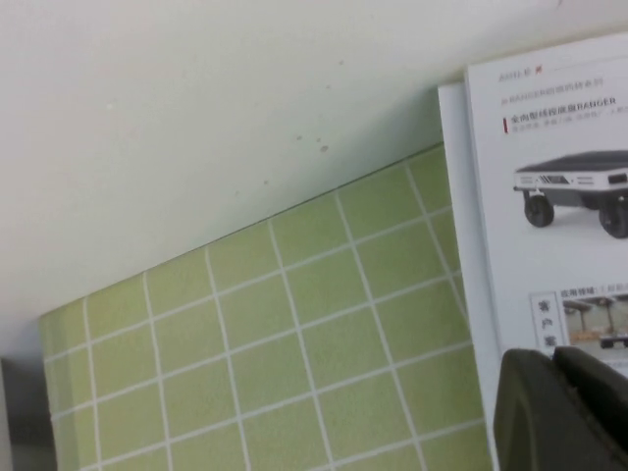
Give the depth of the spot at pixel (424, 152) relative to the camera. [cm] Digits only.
38.6
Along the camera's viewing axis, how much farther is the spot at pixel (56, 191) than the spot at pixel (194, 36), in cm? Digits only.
6.1
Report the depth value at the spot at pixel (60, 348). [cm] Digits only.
41.0
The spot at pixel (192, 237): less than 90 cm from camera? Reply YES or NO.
YES
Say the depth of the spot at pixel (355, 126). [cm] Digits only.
33.6
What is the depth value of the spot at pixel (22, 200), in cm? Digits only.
30.0
